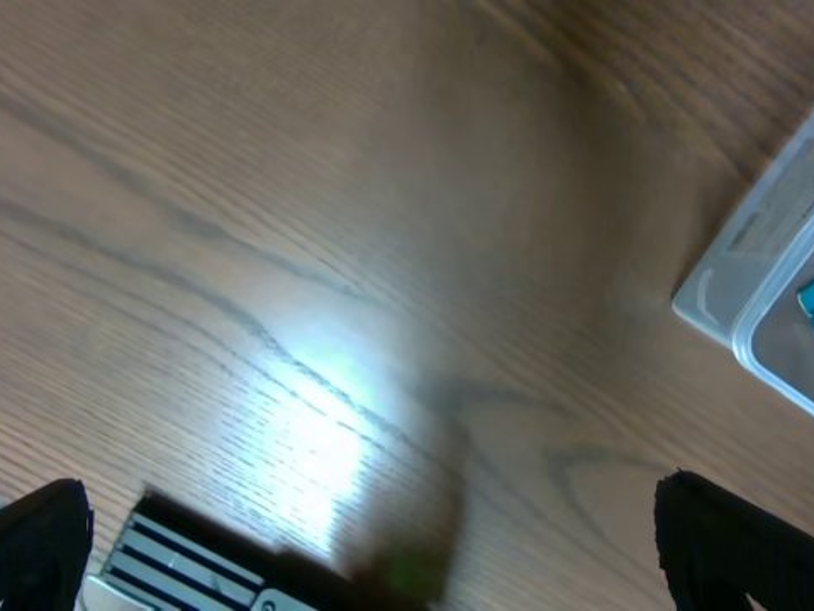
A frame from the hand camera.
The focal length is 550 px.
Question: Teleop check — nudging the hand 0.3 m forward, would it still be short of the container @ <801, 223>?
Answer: No.

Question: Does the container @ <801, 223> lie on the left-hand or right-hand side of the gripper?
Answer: Right.

